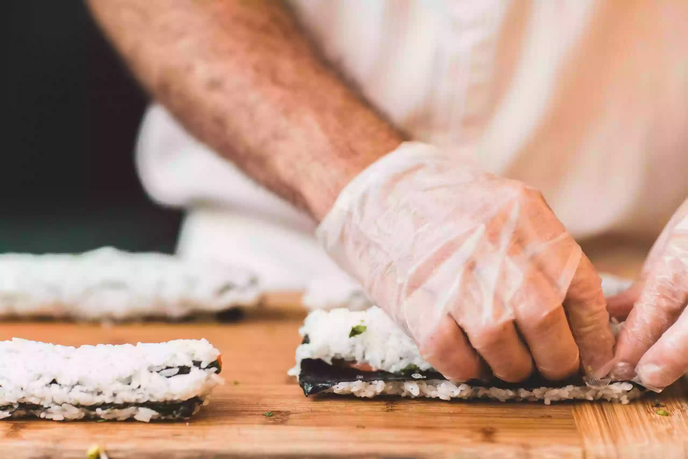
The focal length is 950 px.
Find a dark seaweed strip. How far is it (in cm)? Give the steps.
Pixel: (337, 375)
Opposite edges: (301, 375), (642, 389)
Span in the image = √((642 − 301)² + (389 − 375)²) = 341 px
Physical span ≈ 18.0 cm
Depth = focal length × physical span ÷ span in the image = 950 × 18.0 ÷ 341 = 50.1 cm
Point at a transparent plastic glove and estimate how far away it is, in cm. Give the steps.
Pixel: (470, 269)
Opposite edges: (347, 186), (609, 362)
Span in the image = √((609 − 347)² + (362 − 186)²) = 316 px
Physical span ≈ 16.1 cm
Depth = focal length × physical span ÷ span in the image = 950 × 16.1 ÷ 316 = 48.4 cm
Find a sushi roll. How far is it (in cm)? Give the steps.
Pixel: (407, 373)
Opposite edges: (297, 351), (641, 389)
Span in the image = √((641 − 297)² + (389 − 351)²) = 346 px
Physical span ≈ 18.5 cm
Depth = focal length × physical span ÷ span in the image = 950 × 18.5 ÷ 346 = 50.8 cm
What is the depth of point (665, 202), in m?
0.648
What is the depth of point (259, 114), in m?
0.626
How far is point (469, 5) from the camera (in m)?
0.609
